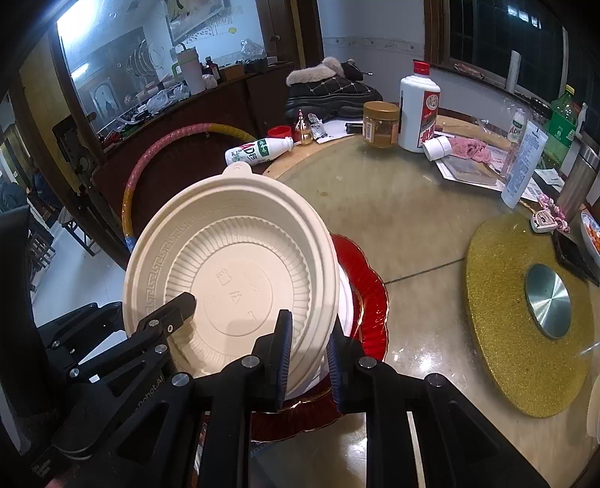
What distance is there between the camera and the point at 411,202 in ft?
1.12

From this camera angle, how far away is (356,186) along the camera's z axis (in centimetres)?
37.3

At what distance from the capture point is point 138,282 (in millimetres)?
132

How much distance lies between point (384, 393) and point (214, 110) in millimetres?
1250

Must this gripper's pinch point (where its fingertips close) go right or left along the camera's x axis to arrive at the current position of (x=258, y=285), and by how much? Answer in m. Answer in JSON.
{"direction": "left", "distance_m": 0.036}

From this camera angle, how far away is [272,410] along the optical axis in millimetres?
66

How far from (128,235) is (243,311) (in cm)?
93.4

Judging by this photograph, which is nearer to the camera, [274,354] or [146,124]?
[274,354]

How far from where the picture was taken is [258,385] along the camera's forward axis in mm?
71

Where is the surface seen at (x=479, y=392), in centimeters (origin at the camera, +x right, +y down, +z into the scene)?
(19.4, 15.2, 16.8)

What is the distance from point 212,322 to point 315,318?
9.3 cm

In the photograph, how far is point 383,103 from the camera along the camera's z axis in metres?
0.36

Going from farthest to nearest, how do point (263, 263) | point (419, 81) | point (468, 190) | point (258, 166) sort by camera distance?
point (258, 166), point (468, 190), point (419, 81), point (263, 263)

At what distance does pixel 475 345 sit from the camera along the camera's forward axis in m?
0.19

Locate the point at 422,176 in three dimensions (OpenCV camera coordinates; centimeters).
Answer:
(21.9, -15.3, 37.7)

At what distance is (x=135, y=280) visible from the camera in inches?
5.16

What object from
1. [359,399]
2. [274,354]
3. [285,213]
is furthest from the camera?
[285,213]

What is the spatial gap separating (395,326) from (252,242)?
7.02 inches

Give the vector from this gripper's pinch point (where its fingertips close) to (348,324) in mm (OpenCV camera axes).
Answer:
(28, 10, 23)

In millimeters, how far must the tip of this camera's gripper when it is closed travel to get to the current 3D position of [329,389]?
69

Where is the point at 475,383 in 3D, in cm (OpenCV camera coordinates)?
(19.0, 14.2, 17.6)

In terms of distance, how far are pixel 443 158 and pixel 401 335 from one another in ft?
1.11

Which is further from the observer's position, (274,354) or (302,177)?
(302,177)

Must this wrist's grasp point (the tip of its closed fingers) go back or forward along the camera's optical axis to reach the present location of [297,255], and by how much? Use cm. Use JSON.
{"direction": "forward", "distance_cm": 2.3}

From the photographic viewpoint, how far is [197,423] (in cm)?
5.7

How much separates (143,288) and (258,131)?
1.32 meters

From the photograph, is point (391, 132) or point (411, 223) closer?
point (411, 223)
